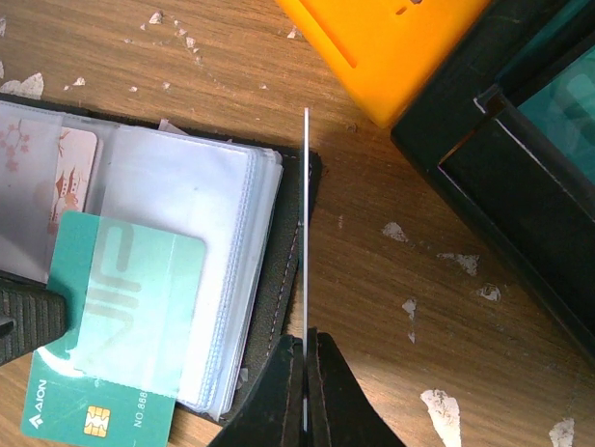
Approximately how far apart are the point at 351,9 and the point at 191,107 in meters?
0.079

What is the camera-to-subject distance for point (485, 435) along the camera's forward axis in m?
0.118

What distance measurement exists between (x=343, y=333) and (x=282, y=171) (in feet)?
0.199

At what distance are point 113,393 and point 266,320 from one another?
6.3 centimetres

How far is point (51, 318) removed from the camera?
13.3cm

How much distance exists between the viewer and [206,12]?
14.8cm

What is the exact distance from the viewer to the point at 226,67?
145mm

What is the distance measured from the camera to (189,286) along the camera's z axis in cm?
13.3

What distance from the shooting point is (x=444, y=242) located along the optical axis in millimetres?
123

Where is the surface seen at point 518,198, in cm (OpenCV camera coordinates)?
(4.9, -0.6, 8.2)

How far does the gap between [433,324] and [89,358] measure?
0.123 metres

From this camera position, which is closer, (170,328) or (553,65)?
(553,65)

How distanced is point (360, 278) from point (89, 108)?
5.25 inches

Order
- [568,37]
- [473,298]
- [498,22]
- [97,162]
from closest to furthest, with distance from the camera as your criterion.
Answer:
[498,22], [568,37], [473,298], [97,162]

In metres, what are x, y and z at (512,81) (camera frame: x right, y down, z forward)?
(0.051, -0.034, 0.089)

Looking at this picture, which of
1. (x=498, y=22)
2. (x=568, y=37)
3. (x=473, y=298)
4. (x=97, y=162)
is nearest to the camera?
(x=498, y=22)

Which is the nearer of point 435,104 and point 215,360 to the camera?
point 435,104

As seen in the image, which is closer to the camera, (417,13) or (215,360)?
(417,13)

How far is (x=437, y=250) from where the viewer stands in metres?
0.124

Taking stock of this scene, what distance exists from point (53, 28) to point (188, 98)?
0.077 metres

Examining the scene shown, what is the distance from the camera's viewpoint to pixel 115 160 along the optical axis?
0.145 m

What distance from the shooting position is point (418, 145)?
0.093 meters

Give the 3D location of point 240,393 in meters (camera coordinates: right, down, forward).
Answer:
(-0.021, 0.062, 0.136)
